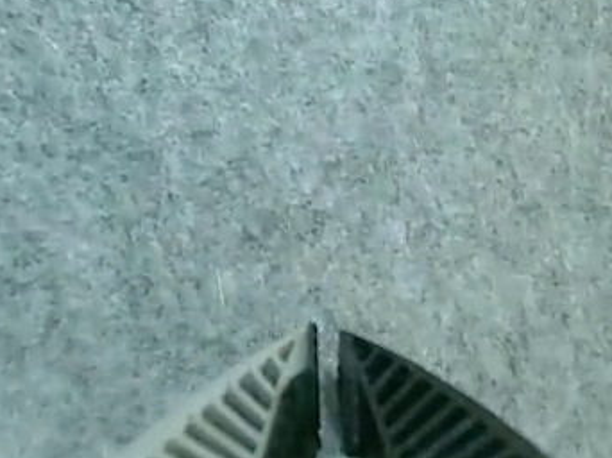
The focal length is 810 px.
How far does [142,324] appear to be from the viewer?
0.167 m

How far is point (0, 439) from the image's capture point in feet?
0.507

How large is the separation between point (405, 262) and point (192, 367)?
2.23 inches

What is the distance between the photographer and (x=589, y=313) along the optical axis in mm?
221

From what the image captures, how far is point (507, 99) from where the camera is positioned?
21.5cm

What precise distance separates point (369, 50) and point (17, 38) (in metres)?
0.079

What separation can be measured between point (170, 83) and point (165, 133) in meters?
0.011

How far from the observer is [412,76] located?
0.663ft

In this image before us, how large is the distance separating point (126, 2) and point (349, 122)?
0.182 feet

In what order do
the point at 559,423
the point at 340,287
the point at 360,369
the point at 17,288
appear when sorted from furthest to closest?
the point at 559,423 → the point at 340,287 → the point at 17,288 → the point at 360,369

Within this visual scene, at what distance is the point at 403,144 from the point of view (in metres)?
0.198

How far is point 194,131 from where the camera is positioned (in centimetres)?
17.7

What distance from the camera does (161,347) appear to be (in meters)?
0.168

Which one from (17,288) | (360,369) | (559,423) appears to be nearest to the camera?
(360,369)

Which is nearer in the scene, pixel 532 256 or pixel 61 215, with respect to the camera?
pixel 61 215

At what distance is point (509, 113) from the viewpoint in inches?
8.46

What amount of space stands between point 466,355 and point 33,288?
0.101 metres

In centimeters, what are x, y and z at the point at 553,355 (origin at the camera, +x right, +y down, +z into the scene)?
(6.6, 3.4, 21.3)

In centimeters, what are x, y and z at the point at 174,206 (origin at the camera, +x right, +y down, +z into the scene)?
(-2.7, -0.5, 17.3)

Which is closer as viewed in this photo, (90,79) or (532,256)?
(90,79)

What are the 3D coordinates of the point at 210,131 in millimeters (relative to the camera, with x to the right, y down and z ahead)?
(-20, -21, 178)

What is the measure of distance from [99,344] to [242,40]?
7.2 centimetres

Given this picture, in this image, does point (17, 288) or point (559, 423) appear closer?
point (17, 288)
